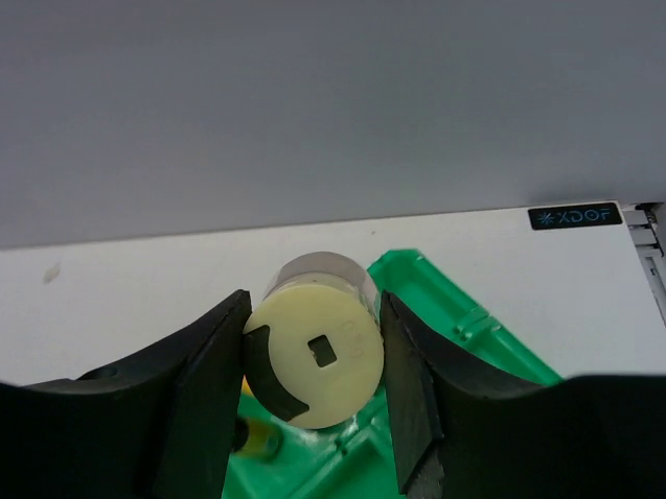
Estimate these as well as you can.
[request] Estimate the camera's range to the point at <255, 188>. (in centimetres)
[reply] 53.3 centimetres
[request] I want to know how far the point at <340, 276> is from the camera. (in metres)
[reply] 0.136 metres
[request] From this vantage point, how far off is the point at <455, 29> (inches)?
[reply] 13.5 inches
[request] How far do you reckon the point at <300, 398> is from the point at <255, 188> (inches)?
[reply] 17.2 inches
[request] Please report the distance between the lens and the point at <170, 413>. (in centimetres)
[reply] 7.1 centimetres
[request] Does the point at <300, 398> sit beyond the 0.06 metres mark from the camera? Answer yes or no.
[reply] yes
